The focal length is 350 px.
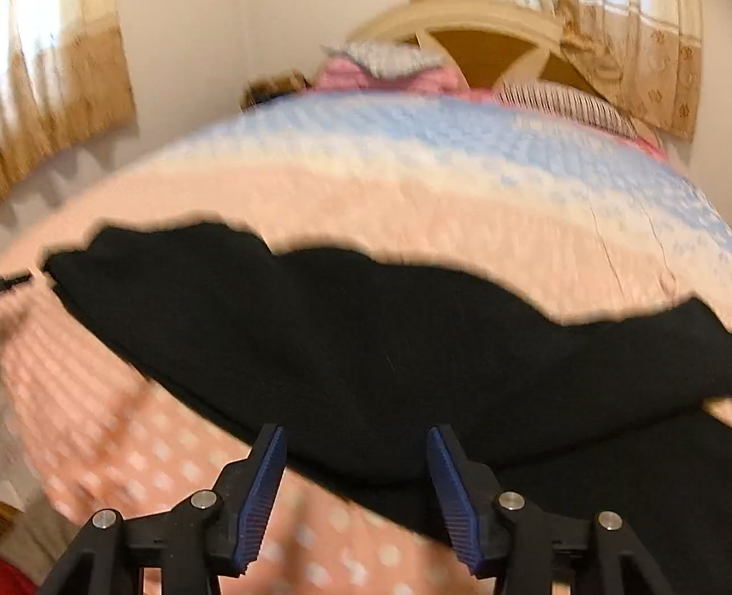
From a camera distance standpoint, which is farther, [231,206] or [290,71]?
[290,71]

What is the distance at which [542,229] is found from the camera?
0.343 metres

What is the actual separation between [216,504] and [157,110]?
2.018 meters

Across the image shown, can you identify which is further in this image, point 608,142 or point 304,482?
point 608,142

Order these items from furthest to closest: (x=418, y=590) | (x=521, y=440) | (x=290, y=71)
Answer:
(x=290, y=71) > (x=521, y=440) > (x=418, y=590)

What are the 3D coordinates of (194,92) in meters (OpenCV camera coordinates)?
(-0.943, -1.202, 1.581)

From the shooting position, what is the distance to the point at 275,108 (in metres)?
1.113

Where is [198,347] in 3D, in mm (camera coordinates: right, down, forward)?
(-107, 30, 206)

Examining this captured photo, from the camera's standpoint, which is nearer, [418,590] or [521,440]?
[418,590]

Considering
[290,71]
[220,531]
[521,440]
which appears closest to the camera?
[220,531]

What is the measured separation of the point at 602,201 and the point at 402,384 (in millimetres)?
472

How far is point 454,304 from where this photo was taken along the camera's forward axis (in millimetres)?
223

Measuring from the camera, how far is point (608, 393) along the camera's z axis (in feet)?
0.501

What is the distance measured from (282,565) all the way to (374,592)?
40mm

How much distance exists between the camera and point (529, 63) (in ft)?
4.220

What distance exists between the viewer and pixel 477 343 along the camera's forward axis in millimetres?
195

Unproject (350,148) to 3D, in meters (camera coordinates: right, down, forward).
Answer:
(-0.025, -0.270, 0.596)

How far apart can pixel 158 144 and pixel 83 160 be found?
449mm

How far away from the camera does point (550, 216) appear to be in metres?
0.377

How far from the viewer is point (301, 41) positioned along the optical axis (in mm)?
1662

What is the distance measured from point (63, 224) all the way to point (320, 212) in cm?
57.9

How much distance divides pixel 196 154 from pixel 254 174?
0.316m

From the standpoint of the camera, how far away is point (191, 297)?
244mm
